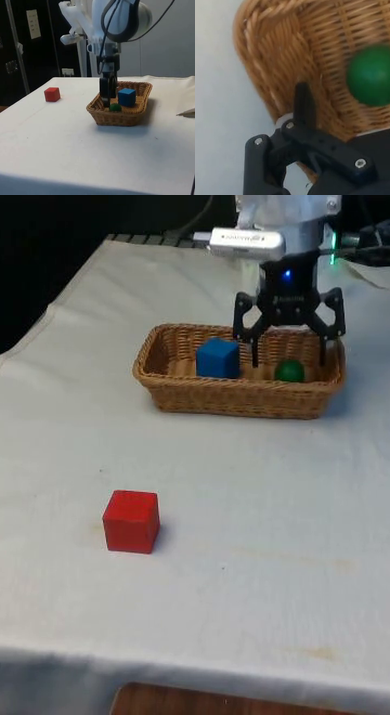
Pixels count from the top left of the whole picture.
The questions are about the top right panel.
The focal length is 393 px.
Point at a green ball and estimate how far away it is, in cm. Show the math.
Pixel: (378, 74)
Opposite edges: (377, 44), (377, 106)
Span in the image = 106 − 44 = 62 px
Physical span ≈ 4.2 cm
Depth = focal length × physical span ÷ span in the image = 393 × 4.2 ÷ 62 = 26.6 cm
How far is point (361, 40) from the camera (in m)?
0.284
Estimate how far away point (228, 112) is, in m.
0.356
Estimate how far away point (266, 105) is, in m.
0.266
